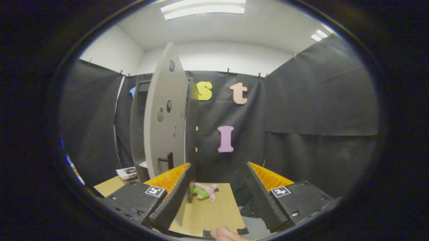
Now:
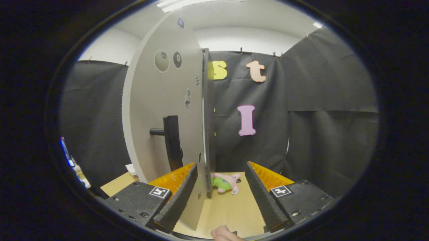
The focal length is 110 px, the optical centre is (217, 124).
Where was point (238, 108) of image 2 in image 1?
[219, 128]
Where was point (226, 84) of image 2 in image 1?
[210, 105]
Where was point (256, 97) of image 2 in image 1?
[236, 118]
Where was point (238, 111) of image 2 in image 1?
[218, 131]
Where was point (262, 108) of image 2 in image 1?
[240, 128]
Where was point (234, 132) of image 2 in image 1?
[214, 149]
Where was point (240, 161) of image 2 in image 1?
[217, 175]
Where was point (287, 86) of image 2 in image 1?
[266, 108]
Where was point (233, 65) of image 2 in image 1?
[218, 86]
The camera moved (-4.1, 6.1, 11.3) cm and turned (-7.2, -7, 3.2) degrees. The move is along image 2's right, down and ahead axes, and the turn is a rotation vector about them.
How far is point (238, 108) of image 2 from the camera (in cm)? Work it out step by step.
Same point in image 1: (219, 128)
Lens distortion: small
With the camera's turn undone = (219, 128) rotated by (7.2, 7, -3.2) degrees = (232, 114)
Parallax in x = 232 − 238 = -6 px, too small to triangulate
Estimated depth ≈ 90.6 cm
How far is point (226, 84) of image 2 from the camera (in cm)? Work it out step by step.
Same point in image 1: (210, 105)
Lens distortion: too large to triangulate
Estimated depth ≈ 89.9 cm
